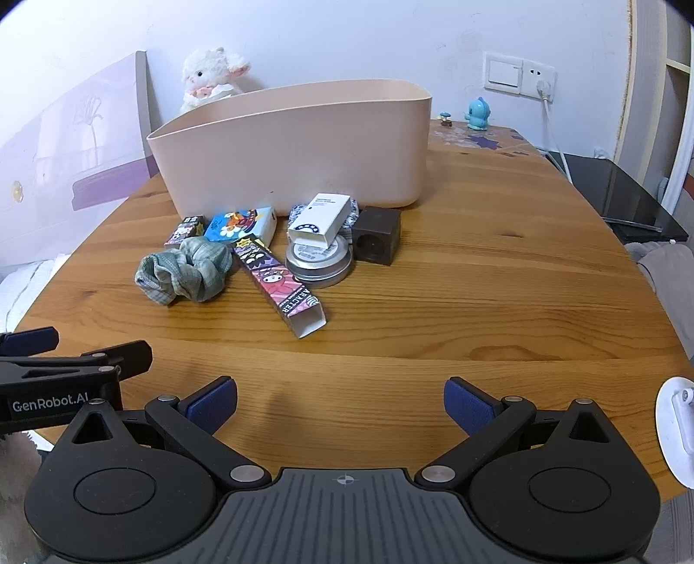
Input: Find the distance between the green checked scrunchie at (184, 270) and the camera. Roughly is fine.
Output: 22 cm
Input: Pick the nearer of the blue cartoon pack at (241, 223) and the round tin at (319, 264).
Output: The round tin
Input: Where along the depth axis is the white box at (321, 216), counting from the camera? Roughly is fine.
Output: 25 cm
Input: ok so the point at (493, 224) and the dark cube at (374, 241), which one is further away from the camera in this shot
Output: The point at (493, 224)
